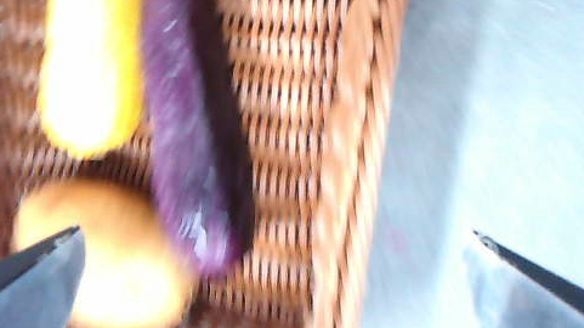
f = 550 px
**Question:** To approach the potato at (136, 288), should a gripper at the image's centre head right or left in the picture?
**Answer:** left

**Question:** One statement says the eggplant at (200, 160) is right of the image centre; another says it is left. Which should be rejected, the second or the first?
**Answer:** the first

